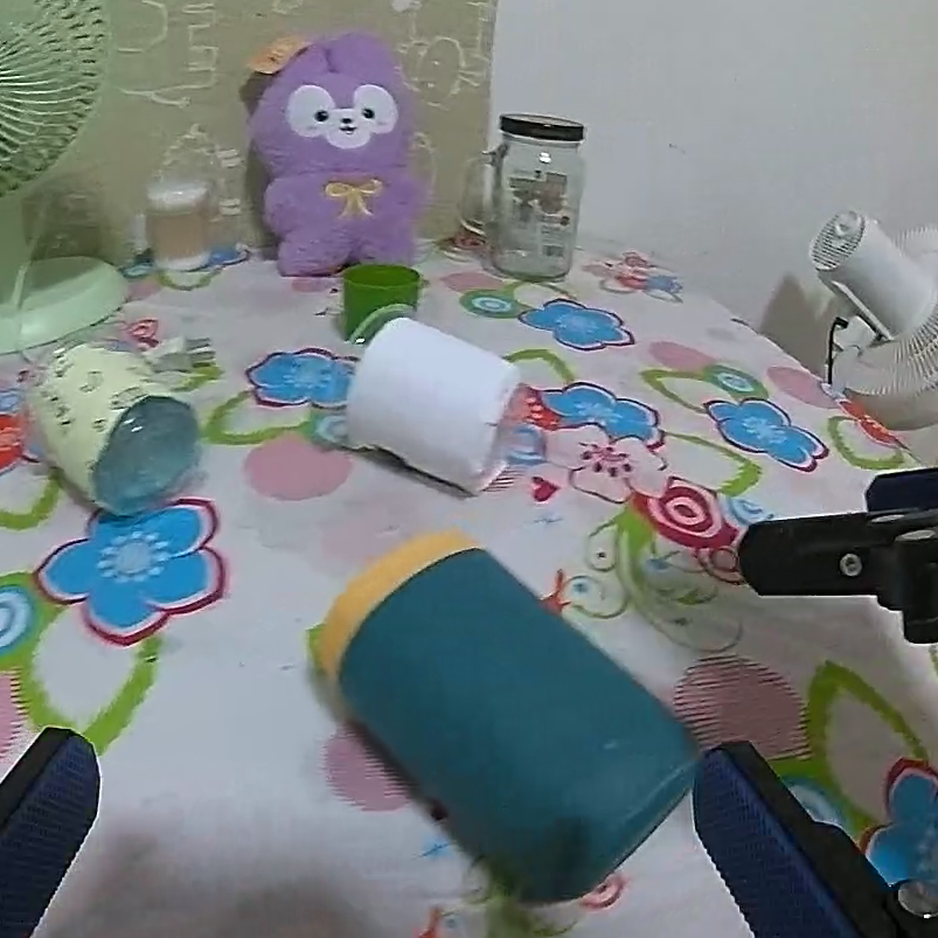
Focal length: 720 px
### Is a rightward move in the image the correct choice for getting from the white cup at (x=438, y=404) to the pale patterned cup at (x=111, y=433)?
No

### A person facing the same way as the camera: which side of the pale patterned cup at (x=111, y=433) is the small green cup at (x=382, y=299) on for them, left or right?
Right

